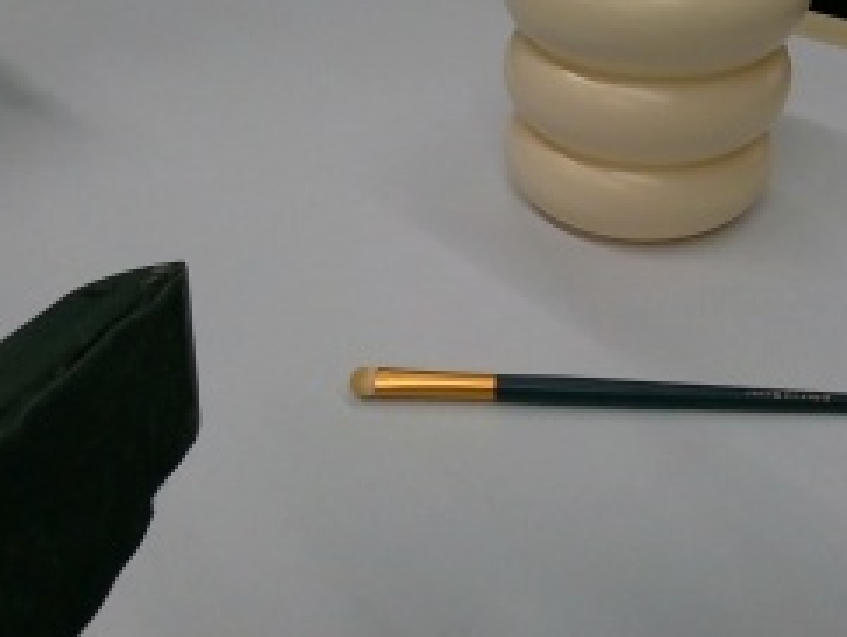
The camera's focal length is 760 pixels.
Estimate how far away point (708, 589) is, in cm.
17.5
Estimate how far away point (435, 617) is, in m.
0.172
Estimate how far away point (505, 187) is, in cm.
31.0
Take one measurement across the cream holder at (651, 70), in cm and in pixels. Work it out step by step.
Real span ~ 9.5 cm
Opposite edges: (505, 70), (789, 70)
Apparent span = 789 - 505 = 284 px
